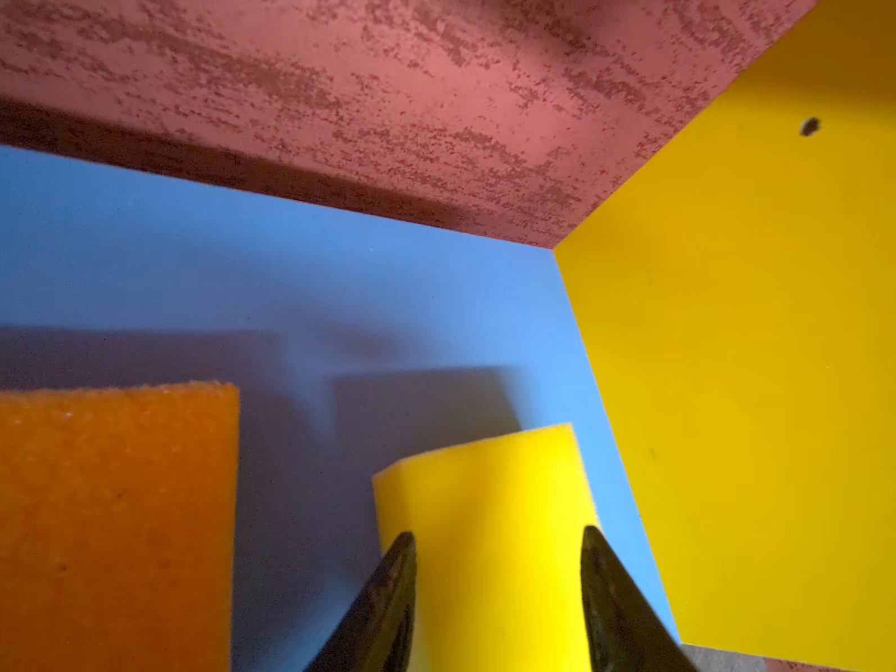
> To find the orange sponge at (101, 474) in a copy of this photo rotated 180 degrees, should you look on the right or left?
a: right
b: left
a
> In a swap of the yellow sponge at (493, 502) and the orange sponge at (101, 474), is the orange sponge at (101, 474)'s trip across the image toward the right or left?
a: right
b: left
a
